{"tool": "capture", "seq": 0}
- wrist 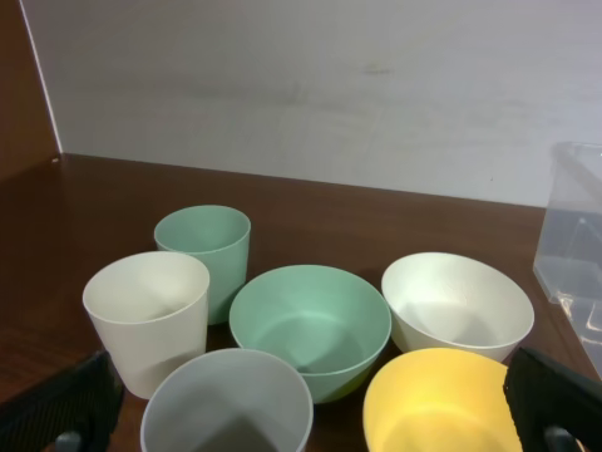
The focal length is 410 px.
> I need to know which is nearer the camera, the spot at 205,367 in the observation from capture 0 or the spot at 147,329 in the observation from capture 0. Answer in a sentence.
That's the spot at 205,367 in the observation from capture 0.
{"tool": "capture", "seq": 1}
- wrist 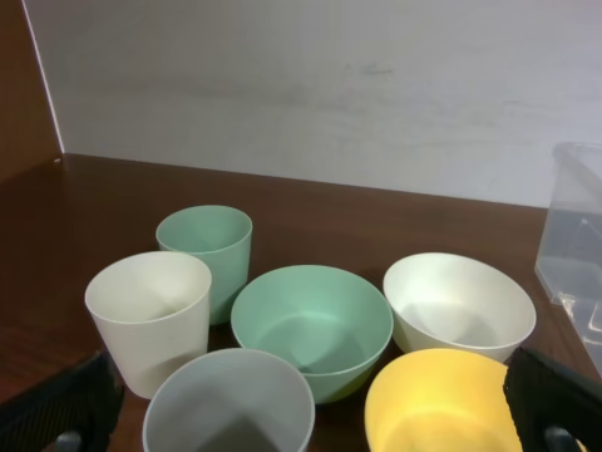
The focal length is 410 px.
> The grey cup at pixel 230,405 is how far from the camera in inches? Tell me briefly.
9.0 inches, roughly.
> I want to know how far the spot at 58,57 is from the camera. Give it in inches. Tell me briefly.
About 25.6 inches from the camera.
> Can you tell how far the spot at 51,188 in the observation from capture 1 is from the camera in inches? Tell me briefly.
Close to 23.6 inches.
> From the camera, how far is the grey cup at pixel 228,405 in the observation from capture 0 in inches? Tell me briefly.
Estimated at 9.0 inches.
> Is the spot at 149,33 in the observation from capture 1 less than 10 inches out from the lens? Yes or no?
No
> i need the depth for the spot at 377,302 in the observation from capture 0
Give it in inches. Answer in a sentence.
The depth is 12.5 inches.
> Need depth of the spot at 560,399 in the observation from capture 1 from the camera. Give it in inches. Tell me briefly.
Roughly 2.9 inches.
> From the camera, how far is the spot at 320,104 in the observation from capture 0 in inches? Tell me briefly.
23.2 inches from the camera.
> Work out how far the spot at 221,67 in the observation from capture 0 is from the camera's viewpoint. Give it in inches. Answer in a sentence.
The camera is 23.5 inches from the spot at 221,67 in the observation from capture 0.
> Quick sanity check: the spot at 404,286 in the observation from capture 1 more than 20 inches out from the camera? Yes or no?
No
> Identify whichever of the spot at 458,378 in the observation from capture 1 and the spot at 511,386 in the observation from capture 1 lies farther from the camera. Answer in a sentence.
The more distant is the spot at 458,378 in the observation from capture 1.
